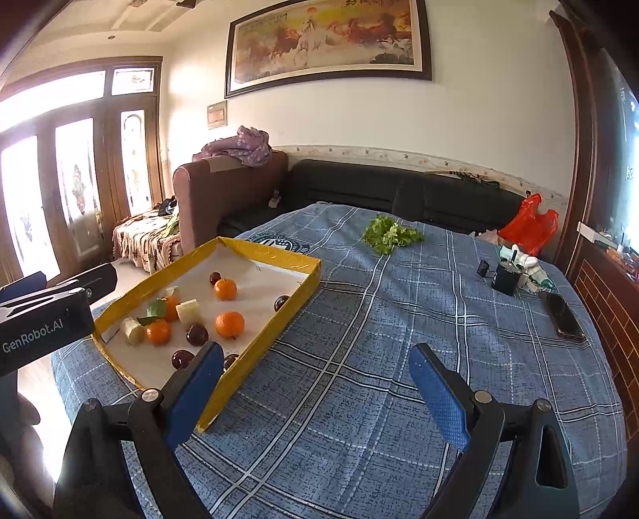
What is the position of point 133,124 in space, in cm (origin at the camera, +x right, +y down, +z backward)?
(-232.2, -193.5, -202.0)

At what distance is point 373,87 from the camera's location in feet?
4.51

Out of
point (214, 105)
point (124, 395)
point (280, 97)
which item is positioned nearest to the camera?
point (124, 395)

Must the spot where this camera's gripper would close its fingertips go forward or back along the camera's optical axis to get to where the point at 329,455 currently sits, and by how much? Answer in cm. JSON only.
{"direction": "forward", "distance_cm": 4.2}

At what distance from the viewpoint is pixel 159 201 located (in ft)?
9.18

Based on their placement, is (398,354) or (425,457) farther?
(398,354)

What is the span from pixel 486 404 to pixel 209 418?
218mm

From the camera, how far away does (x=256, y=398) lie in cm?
22.3

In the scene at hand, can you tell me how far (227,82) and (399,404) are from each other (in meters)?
2.79

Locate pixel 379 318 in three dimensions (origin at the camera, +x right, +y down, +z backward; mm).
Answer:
(90, 61, -335)

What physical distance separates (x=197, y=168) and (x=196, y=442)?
1.41m

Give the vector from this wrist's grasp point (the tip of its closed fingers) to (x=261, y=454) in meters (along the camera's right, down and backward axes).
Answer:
(-0.049, 0.121, -0.041)

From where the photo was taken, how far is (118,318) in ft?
0.90

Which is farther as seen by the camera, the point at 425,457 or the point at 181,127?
the point at 181,127

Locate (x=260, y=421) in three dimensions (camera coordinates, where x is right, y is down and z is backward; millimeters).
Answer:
(-52, 139, -199)

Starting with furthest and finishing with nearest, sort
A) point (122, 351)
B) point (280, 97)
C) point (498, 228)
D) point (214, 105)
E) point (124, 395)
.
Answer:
point (214, 105)
point (280, 97)
point (498, 228)
point (122, 351)
point (124, 395)

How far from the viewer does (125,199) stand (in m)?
2.30

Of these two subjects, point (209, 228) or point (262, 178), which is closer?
point (209, 228)

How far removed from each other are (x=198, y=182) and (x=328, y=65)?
53.75 inches

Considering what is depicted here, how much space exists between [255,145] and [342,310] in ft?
4.69

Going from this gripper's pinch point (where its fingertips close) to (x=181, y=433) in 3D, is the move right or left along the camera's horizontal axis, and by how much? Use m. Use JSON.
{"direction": "left", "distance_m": 0.046}

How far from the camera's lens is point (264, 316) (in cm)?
33.4

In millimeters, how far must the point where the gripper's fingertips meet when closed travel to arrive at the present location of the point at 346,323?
209

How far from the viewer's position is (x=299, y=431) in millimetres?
194

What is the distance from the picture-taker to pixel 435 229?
2.159 feet

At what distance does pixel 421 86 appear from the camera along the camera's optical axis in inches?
47.99

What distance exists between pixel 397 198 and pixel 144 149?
3.14m
